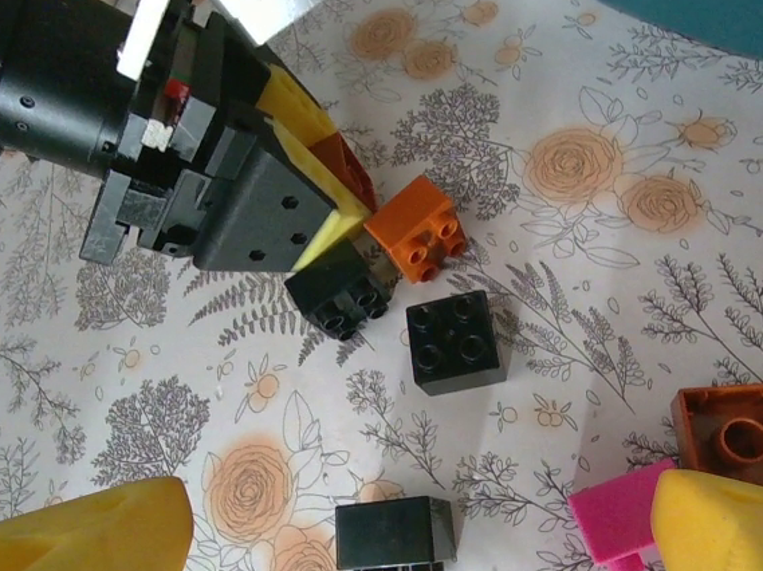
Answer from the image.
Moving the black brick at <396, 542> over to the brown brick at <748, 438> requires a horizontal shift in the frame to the right.
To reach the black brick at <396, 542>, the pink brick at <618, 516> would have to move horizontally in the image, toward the left.
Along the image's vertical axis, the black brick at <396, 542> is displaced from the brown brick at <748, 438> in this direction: down.
